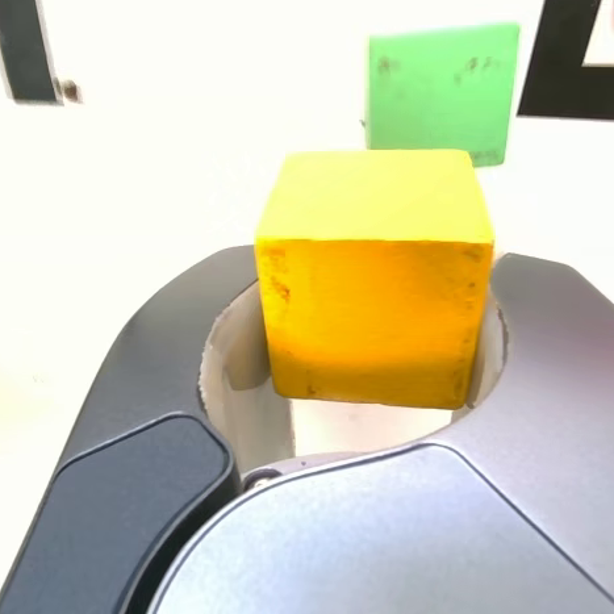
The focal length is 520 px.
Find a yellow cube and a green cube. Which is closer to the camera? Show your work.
Yellow cube: pixel (377, 322), depth ≈ 9.0 cm
Green cube: pixel (442, 94), depth ≈ 14.4 cm
Depths: 9.0 < 14.4
Answer: yellow cube
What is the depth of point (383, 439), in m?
0.264
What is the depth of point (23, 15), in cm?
18.1
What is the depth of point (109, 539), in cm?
6.1
